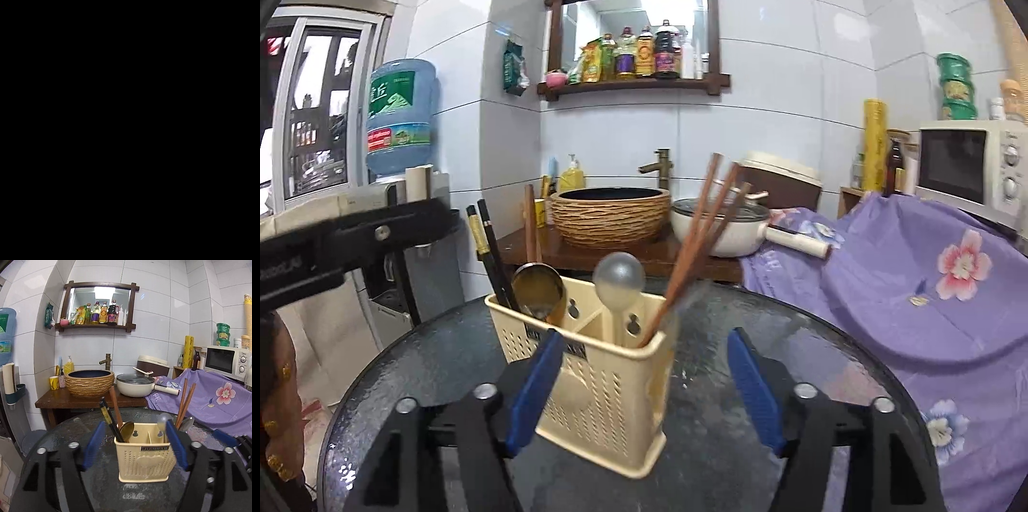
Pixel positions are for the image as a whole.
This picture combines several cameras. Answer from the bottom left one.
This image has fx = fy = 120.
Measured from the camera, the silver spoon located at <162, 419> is 0.234 metres away.
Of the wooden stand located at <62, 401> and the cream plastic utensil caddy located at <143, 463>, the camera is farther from the wooden stand.
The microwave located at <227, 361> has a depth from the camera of 0.673 metres.
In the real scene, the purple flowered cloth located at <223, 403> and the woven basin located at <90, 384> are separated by 0.895 metres, point to point.
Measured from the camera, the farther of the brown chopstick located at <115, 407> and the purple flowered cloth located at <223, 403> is the purple flowered cloth.
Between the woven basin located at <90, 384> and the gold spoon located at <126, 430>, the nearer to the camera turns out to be the gold spoon.
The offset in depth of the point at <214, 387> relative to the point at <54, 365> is -0.285 metres.
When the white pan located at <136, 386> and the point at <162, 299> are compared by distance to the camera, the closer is the white pan located at <136, 386>.
